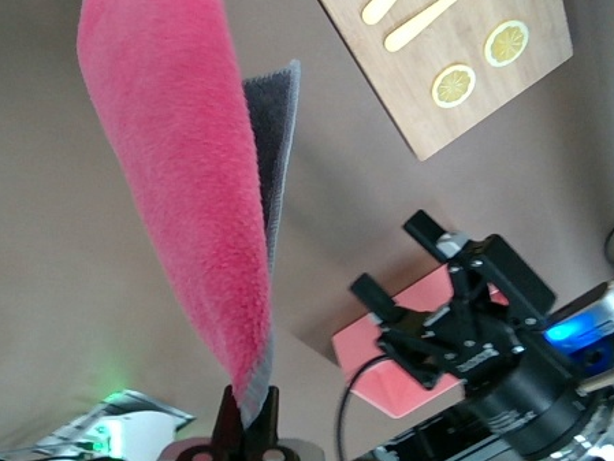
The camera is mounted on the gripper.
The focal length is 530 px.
1. Tell me the distance between the camera and the surface at (x=125, y=352). Answer in meters. Round it. Digits only.
0.84
2. Is the cloth at (x=177, y=182) more than 0.3 m from where the picture was taken? Yes or no?
no
3. Let me know the depth of the surface at (x=498, y=417). Answer in meters. Round it. Digits only.
0.41
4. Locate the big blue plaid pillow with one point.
big blue plaid pillow not visible
